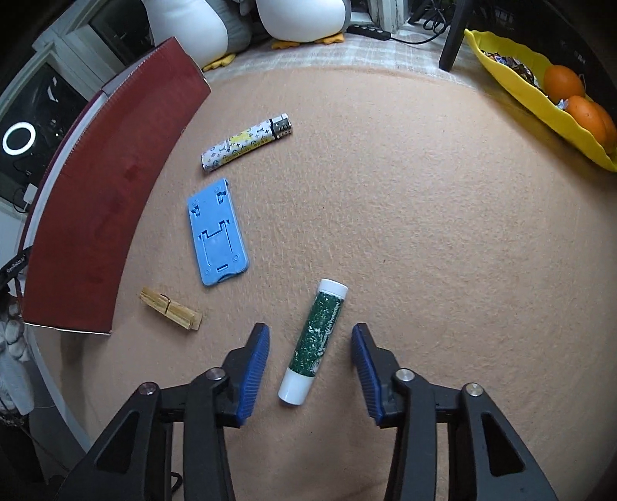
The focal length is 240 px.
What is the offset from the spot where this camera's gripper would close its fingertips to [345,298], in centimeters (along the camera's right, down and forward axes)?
(1.9, -1.9, 0.4)

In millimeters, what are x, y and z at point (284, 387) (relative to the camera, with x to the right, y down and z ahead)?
(-14, 64, 115)

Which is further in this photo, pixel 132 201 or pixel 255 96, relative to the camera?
pixel 255 96

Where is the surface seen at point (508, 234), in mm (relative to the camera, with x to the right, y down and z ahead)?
(135, -23, 120)

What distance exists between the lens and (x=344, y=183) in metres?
0.15

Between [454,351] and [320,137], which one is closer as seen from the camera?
[454,351]

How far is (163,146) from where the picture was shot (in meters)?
0.19

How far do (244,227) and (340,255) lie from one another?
0.225 feet

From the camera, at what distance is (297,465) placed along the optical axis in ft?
0.37

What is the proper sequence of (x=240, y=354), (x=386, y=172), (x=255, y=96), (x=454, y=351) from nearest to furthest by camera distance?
(x=240, y=354)
(x=454, y=351)
(x=386, y=172)
(x=255, y=96)

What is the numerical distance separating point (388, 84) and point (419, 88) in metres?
0.03

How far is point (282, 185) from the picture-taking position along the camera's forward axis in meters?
0.16

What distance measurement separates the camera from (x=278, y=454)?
0.12 meters

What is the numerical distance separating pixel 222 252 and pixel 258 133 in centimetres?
10.1

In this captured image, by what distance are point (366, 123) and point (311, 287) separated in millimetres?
137

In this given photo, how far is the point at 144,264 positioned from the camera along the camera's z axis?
173mm

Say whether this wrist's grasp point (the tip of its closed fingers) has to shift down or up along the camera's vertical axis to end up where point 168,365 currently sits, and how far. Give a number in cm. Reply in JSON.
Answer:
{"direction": "down", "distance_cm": 3.7}

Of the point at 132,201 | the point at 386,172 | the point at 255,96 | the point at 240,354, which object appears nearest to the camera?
the point at 240,354

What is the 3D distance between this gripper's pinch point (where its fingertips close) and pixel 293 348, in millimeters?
15

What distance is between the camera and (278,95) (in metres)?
0.19

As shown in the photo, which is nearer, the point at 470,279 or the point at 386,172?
the point at 470,279

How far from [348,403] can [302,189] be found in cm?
14.0

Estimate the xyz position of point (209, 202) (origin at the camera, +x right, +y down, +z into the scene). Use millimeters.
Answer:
(-75, -49, 162)

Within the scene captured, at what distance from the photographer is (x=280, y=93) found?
192 millimetres

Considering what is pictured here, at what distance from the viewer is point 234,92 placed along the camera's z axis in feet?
0.69

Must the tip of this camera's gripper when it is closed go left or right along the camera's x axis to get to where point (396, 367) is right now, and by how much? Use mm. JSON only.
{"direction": "right", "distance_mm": 32}

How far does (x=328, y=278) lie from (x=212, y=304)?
7.9 centimetres
